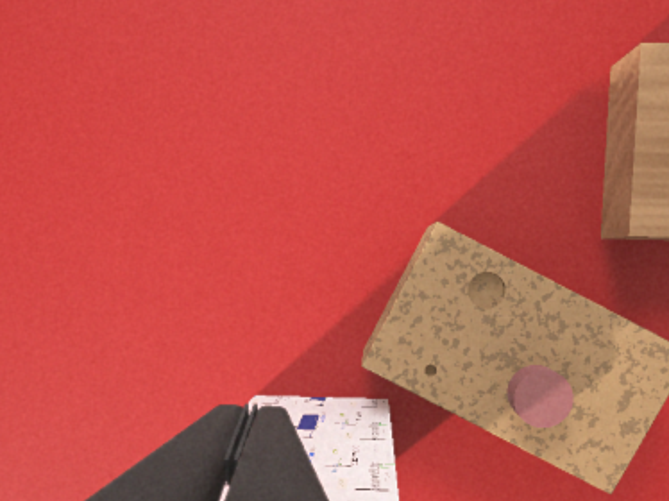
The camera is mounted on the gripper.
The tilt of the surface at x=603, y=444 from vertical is 90 degrees.
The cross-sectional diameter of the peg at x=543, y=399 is 1.0 inches.
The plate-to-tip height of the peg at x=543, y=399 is 0.5 inches.
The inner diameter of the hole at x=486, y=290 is 0.7 inches.
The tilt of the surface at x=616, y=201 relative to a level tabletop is 90 degrees.
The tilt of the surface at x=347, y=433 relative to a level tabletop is 90 degrees.
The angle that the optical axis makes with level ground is 86 degrees.
